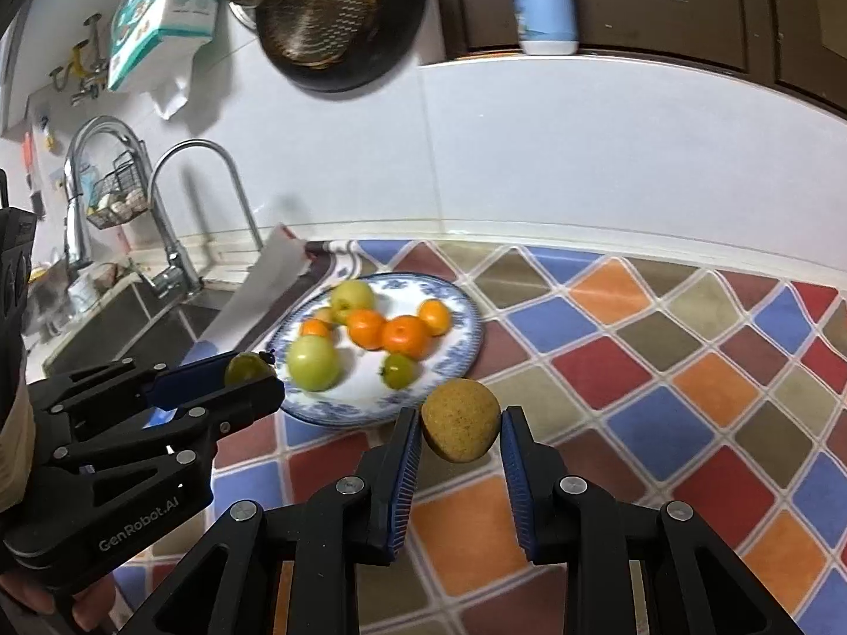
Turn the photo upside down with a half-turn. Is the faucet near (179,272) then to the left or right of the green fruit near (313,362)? right
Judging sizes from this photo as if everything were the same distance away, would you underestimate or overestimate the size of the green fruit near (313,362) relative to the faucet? overestimate
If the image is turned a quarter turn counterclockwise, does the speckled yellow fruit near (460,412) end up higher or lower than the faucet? higher
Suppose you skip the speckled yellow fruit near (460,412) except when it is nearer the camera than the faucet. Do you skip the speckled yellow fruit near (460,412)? no
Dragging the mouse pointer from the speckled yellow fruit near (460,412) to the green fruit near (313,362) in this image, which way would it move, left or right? left
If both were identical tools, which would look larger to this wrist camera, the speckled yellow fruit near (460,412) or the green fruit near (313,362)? the speckled yellow fruit
